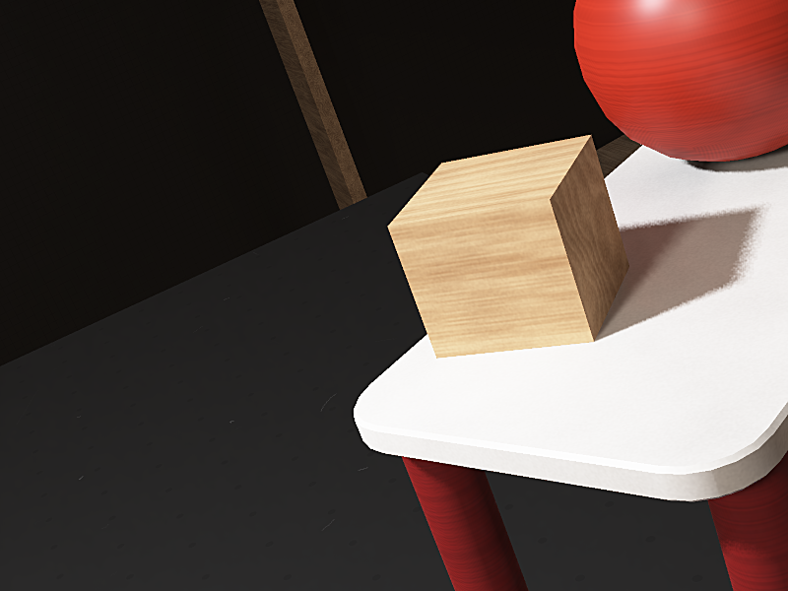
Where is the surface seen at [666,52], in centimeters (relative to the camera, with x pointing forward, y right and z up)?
(30.7, 6.8, 6.1)

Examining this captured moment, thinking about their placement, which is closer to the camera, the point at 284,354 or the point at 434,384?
the point at 434,384

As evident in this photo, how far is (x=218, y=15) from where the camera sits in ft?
9.842

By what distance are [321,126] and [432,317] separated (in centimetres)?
255.3

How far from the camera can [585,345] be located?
0.277 meters

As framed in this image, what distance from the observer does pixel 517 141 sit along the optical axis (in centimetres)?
351.2

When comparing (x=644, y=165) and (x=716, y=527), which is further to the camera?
(x=644, y=165)

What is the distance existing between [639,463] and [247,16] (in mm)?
2930

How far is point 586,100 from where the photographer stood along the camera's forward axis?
3607mm

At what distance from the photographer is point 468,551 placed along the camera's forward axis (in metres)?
0.301

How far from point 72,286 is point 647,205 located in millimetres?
2741

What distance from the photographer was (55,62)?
9.276 ft

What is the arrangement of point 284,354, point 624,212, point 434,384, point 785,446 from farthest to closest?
point 284,354, point 624,212, point 434,384, point 785,446

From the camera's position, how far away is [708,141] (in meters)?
0.320

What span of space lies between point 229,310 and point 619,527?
0.526m

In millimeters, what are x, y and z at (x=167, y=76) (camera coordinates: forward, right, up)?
(2965, -547, 530)

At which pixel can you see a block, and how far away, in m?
(512, 249), 0.273 m

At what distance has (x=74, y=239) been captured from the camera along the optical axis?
2926 millimetres
